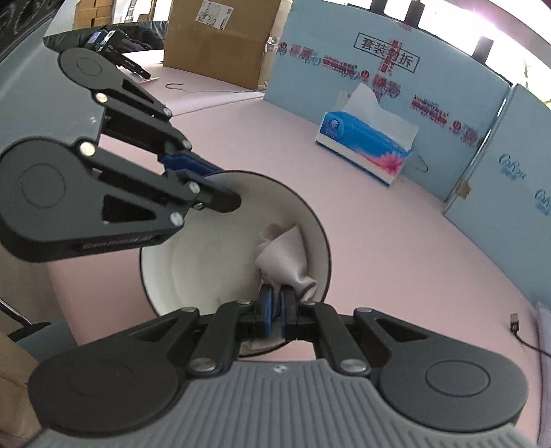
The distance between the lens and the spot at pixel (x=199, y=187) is 135 millimeters.
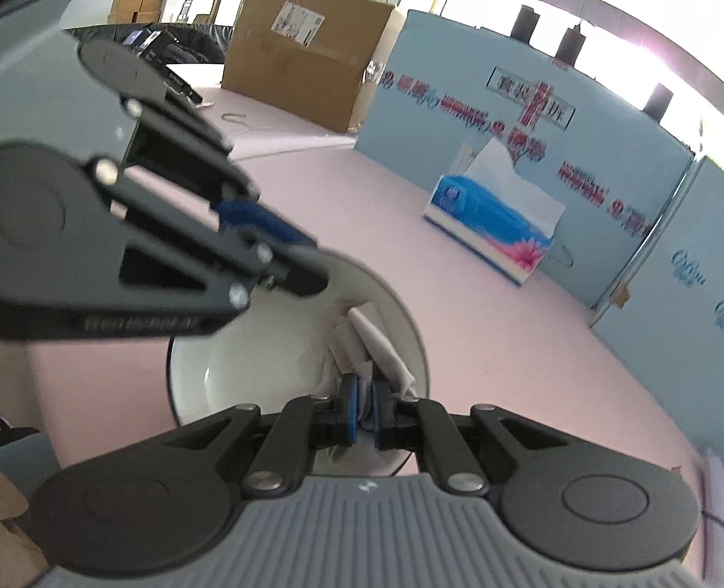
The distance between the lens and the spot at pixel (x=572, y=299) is 421 millimeters.
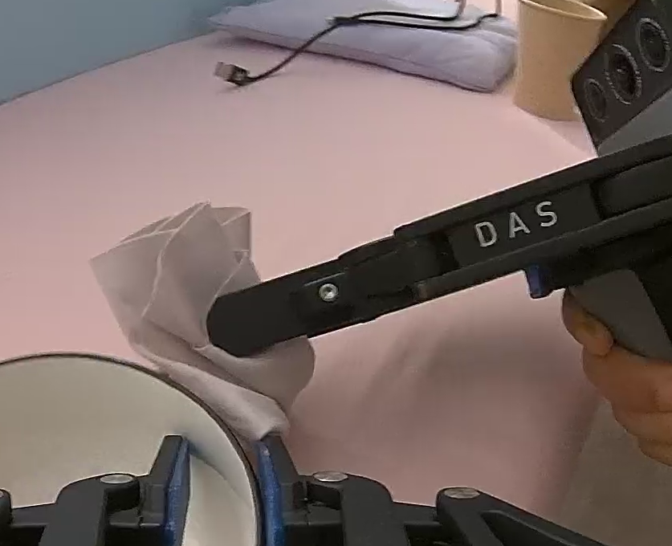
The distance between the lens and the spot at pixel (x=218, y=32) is 585 millimeters.
